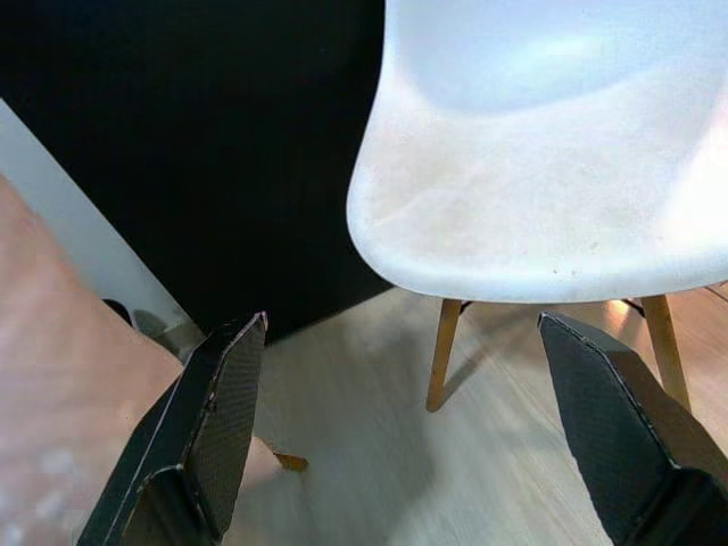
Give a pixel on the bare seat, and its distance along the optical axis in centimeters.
(547,192), 47 cm

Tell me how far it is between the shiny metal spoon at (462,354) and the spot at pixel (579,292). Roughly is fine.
There isn't a shiny metal spoon in this view.

